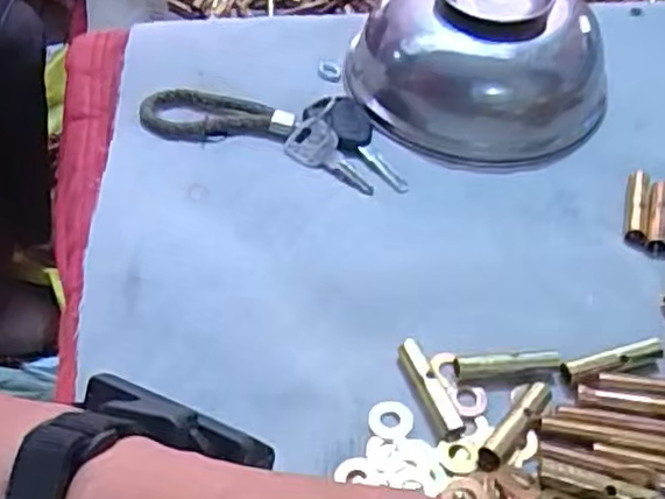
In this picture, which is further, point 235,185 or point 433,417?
point 235,185

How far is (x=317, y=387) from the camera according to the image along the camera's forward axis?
12.07 inches

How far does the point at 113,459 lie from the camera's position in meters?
0.210

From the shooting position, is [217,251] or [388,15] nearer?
[217,251]

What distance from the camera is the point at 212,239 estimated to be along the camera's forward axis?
1.134 ft

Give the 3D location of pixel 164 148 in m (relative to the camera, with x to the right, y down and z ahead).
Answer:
(-0.084, -0.050, 0.386)

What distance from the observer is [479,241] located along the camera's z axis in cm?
37.0

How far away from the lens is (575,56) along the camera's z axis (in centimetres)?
42.6

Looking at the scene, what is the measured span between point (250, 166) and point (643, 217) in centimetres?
19.1

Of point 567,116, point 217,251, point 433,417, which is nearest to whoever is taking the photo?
point 433,417

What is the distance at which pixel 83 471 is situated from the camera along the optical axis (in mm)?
207

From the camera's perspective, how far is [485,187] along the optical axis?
1.309 ft

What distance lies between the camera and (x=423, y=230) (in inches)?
14.51

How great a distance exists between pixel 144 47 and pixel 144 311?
0.619ft

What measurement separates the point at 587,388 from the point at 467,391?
4.7cm

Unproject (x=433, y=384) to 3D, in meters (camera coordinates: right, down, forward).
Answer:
(0.040, 0.053, 0.307)

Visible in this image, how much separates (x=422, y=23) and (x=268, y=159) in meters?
0.115

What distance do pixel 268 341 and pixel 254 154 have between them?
11.3 cm

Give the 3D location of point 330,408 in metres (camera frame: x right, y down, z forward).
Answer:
(-0.001, 0.062, 0.303)

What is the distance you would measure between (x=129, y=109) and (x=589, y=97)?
0.248 metres

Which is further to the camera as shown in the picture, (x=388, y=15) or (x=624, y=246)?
(x=388, y=15)

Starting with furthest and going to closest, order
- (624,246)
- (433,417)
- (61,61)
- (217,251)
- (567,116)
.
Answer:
(61,61) > (567,116) > (624,246) > (217,251) > (433,417)

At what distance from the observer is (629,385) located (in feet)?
1.035
